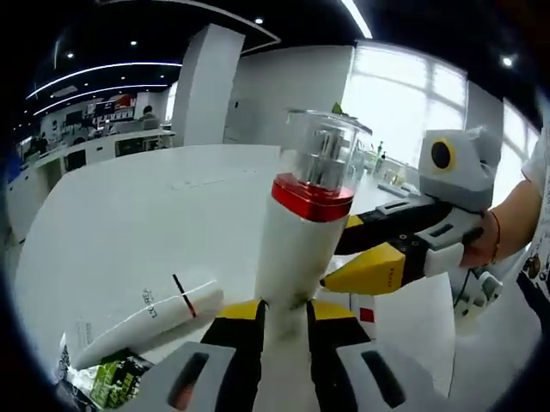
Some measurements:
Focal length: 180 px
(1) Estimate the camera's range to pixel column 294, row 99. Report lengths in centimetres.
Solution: Roughly 230.3cm.
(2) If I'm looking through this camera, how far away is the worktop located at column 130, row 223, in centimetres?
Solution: Roughly 21.6cm.
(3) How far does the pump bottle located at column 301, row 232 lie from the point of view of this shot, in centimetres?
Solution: Roughly 8.7cm.
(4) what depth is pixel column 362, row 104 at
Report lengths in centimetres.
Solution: Roughly 183.9cm.
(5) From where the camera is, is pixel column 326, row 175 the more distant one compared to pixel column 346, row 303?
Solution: No.
